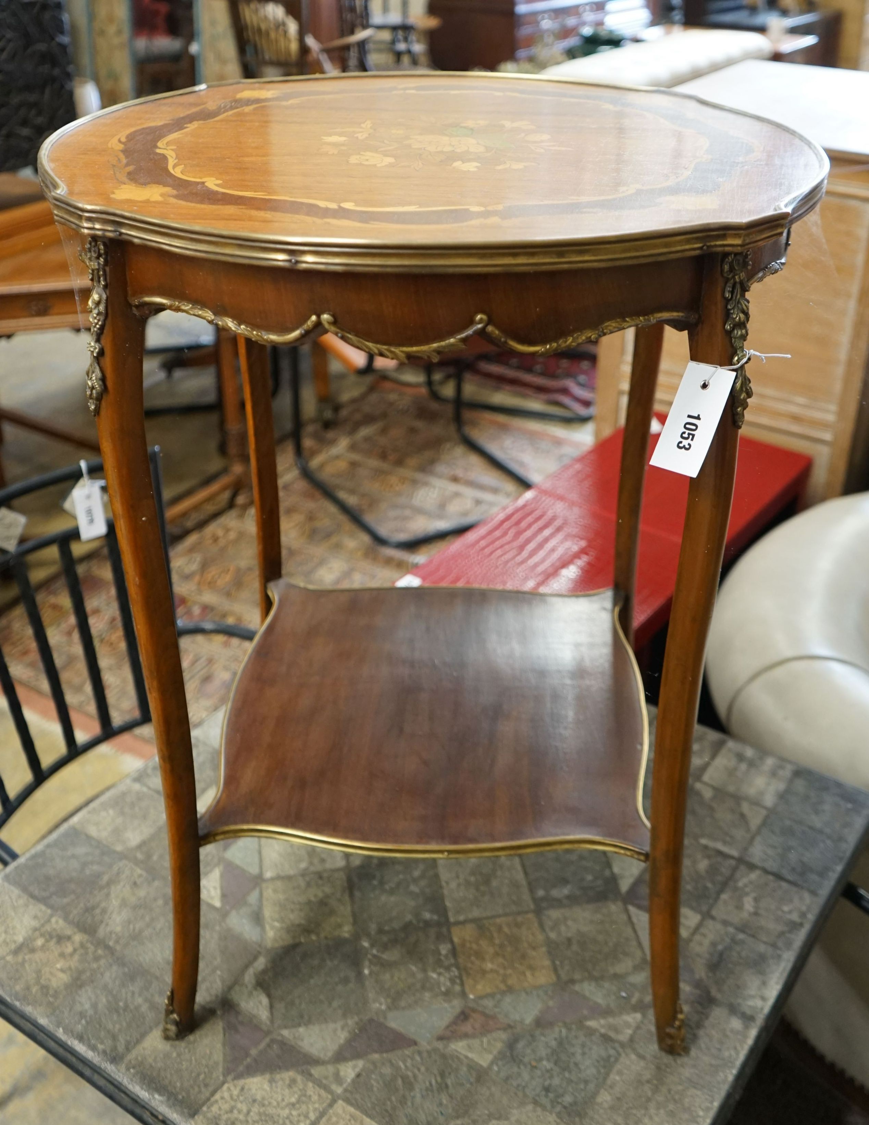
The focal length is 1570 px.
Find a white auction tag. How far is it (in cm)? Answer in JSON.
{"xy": [692, 419], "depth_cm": 115.7}
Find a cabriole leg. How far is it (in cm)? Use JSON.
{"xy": [148, 599], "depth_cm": 126.2}
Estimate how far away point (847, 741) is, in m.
1.691
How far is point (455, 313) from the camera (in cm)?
111.0
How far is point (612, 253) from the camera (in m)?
1.069
